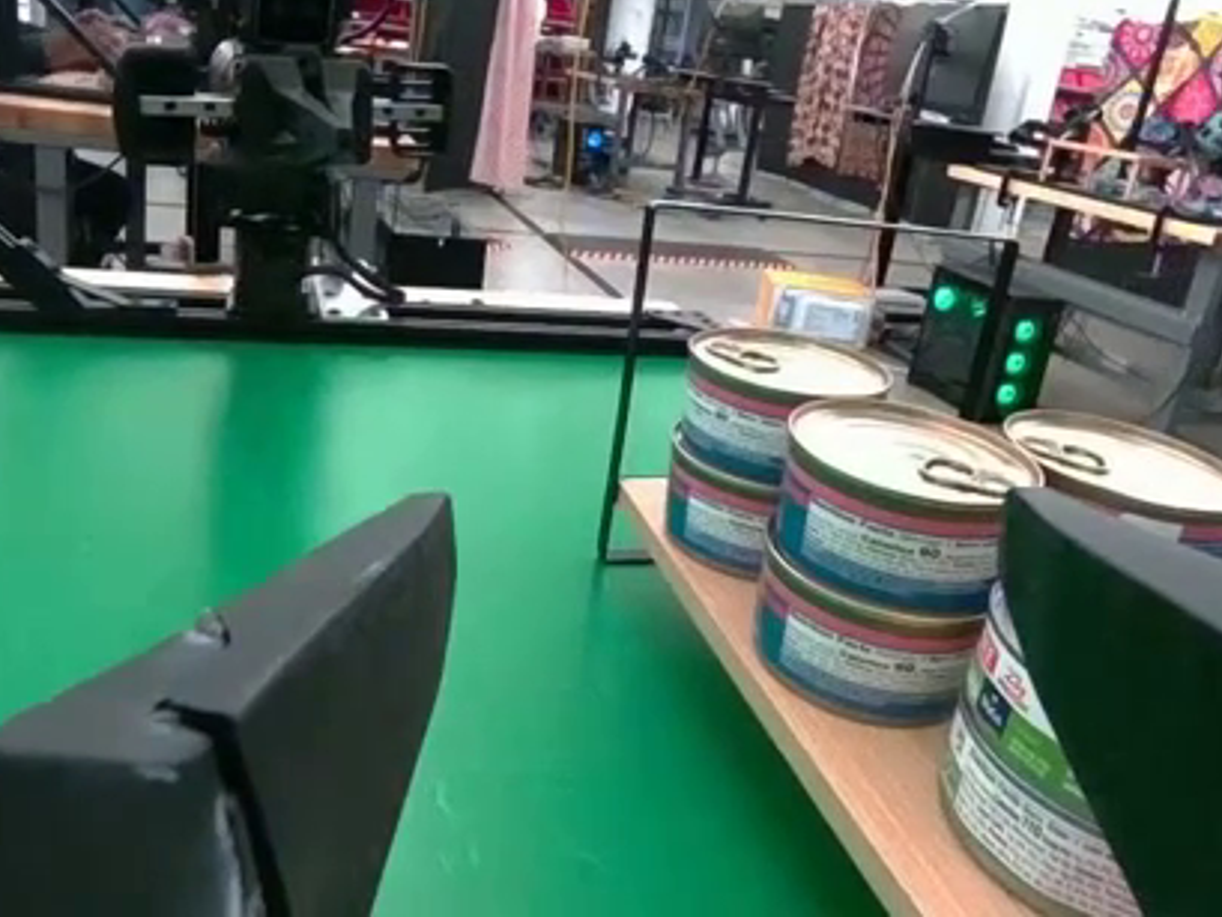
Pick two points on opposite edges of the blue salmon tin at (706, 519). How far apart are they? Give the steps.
Physical span ≈ 3.9 cm
Edge pixels: (688, 554), (732, 475)
Apparent span = √((732 − 688)² + (554 − 475)²) = 90 px
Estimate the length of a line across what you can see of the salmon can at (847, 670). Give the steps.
Physical span ≈ 3.8 cm
Edge pixels: (835, 709), (870, 604)
Apparent span = √((870 − 835)² + (709 − 604)²) = 111 px
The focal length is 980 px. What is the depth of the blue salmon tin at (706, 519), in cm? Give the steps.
Distance = focal length × physical span / apparent span = 980 × 3.9 / 90 = 42.5 cm
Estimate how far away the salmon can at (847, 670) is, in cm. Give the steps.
Distance = focal length × physical span / apparent span = 980 × 3.8 / 111 = 33.5 cm
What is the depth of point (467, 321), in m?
0.797
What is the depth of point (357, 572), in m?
0.085
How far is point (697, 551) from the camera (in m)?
0.408
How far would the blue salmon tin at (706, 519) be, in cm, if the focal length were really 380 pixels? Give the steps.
Distance = focal length × physical span / apparent span = 380 × 3.9 / 90 = 16.5 cm
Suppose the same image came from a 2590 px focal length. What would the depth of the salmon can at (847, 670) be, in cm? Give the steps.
Distance = focal length × physical span / apparent span = 2590 × 3.8 / 111 = 88.7 cm
